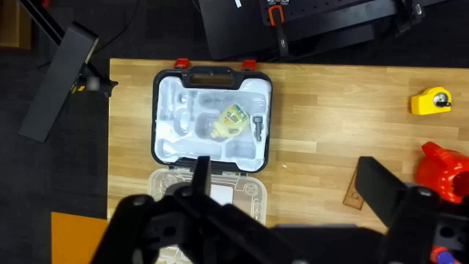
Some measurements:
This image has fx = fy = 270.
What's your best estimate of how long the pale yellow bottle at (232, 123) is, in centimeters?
around 8.7 cm
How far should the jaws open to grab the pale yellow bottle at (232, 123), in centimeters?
around 6.1 cm
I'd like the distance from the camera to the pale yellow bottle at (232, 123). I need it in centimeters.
around 59.9 cm
